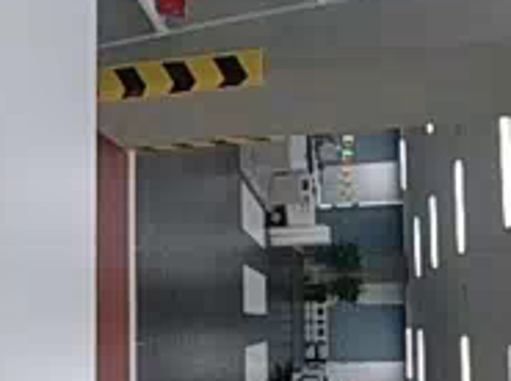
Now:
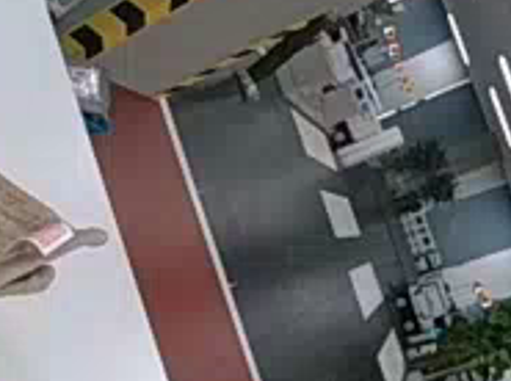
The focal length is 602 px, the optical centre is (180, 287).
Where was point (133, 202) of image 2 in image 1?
hidden
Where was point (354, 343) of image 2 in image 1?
out of view
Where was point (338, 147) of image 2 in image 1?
[271, 226]
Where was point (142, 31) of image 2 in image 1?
[137, 99]
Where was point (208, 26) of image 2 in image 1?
[197, 114]
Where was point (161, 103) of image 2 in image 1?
[129, 155]
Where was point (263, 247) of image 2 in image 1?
[178, 309]
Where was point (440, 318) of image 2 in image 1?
out of view
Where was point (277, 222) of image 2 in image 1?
[197, 287]
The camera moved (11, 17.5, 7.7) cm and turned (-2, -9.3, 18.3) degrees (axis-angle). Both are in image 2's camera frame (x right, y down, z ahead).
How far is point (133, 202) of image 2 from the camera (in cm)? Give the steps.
Match in image 1: hidden, so can't triangulate
Depth ≈ 259.4 cm
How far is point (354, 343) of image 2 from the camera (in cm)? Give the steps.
Match in image 1: out of view, so can't triangulate
Depth ≈ 550.5 cm
